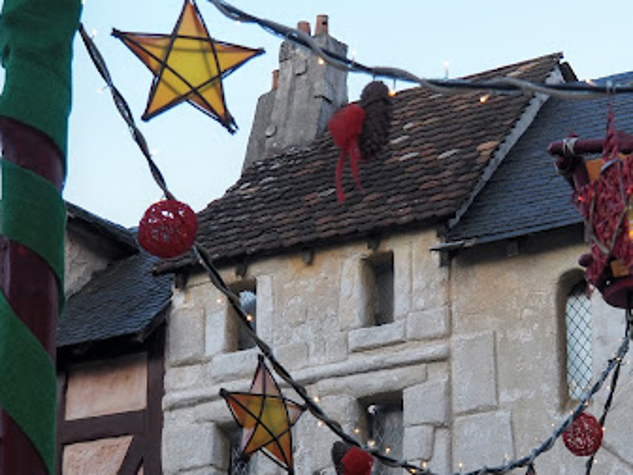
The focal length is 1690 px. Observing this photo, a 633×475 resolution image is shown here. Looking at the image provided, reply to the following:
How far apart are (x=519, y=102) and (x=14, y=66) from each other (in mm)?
8749

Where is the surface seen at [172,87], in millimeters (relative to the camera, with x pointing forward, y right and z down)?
(6158, -518, -539)

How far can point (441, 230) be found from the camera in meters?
11.6

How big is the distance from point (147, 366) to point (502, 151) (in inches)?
120

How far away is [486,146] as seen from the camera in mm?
12376

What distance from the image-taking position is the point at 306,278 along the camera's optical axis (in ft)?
39.8

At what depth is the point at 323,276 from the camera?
39.5ft

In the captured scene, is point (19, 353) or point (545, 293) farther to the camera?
point (545, 293)

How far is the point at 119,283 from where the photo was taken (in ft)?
45.1

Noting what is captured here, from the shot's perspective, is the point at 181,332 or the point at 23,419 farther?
the point at 181,332

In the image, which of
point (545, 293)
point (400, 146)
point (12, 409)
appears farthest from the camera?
point (400, 146)

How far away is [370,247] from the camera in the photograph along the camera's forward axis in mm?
11899

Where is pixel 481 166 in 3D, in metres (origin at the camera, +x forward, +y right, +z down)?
(12.06, 1.18, -0.50)

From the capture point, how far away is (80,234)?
47.0ft

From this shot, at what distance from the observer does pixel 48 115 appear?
449 centimetres

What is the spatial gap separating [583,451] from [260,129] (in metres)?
6.51

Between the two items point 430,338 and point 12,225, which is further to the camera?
point 430,338

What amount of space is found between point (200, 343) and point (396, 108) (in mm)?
2808

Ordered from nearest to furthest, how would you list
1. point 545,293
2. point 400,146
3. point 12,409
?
1. point 12,409
2. point 545,293
3. point 400,146

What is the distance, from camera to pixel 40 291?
171 inches

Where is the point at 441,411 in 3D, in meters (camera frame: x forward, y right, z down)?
(11.10, 0.82, 1.15)

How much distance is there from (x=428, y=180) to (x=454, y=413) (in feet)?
6.45

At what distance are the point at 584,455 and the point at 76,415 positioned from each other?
4535 millimetres
